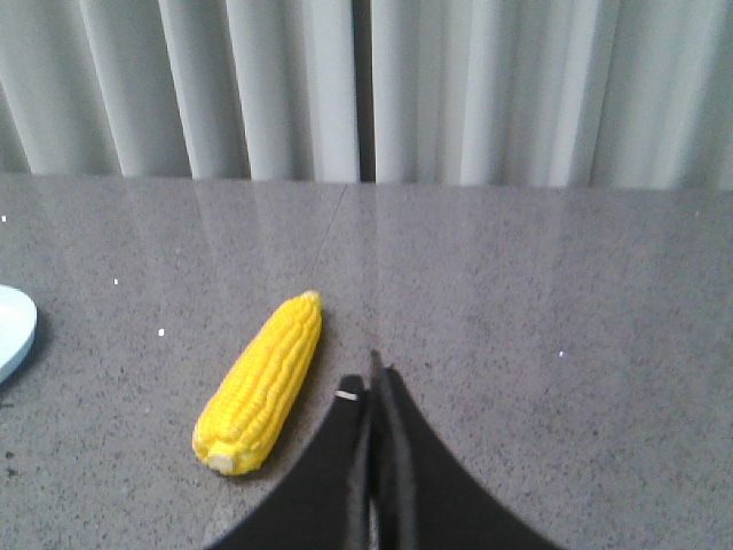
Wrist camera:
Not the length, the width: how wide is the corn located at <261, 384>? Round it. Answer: 0.05 meters.
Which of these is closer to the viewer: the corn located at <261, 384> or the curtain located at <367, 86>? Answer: The corn.
